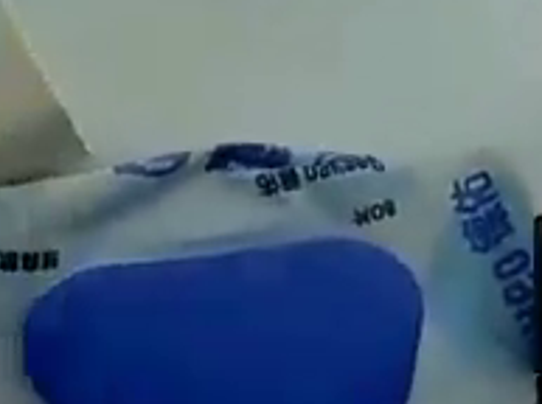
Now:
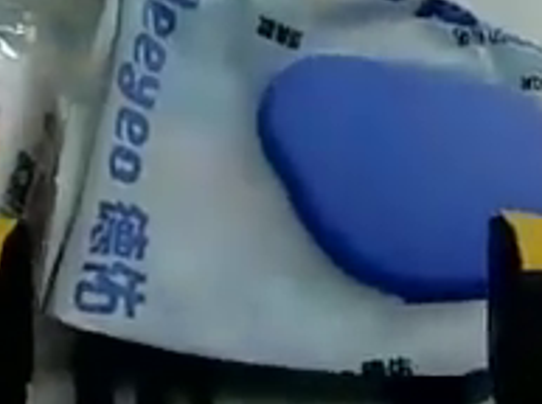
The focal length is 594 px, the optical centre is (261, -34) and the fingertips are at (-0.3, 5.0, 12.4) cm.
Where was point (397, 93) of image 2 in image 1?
[183, 289]
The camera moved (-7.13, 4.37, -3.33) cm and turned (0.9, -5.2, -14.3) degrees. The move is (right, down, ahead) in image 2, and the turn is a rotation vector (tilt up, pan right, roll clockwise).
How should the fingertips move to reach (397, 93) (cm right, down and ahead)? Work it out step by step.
Match in image 1: (183, 289)
Lens distortion: too large to triangulate
Depth by eye ≈ 17.0 cm
Right of the camera ≈ 4.0 cm
Down from the camera ≈ 3.8 cm
Offset = (right, down, depth) − fingertips = (4.0, 3.8, 17.0) − (-0.3, 5.0, 12.4) = (4.3, -1.2, 4.6) cm
Between the fingers? no
